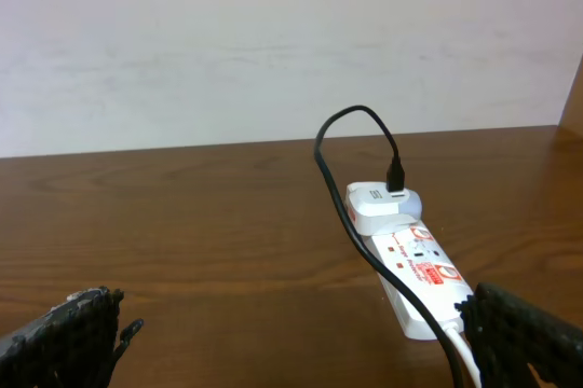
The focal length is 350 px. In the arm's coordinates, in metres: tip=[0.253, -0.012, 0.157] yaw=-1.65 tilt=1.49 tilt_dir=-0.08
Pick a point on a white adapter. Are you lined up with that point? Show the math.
White adapter: pixel (385, 211)
Where the gripper would land if lowered straight down: below the image
Offset right in the image ≈ 0.090 m
Offset up in the image ≈ 0.220 m
Image right, in the arm's axes = (cos(yaw), sin(yaw)) = (cos(-1.65), sin(-1.65)) = (-0.079, -0.997)
Image up, in the arm's axes = (-sin(yaw), cos(yaw)) = (0.997, -0.079)
Move = offset right × image right + offset up × image up = 0.090 × (-0.079, -0.997) + 0.220 × (0.997, -0.079) = (0.212, -0.107) m
Target = tip + move = (0.253, -0.012) + (0.212, -0.107) = (0.465, -0.119) m
Distance to move = √(0.212² + (-0.107)²) = 0.237 m
Lined up (within 0.02 m)? 0.237 ≥ 0.02, so no
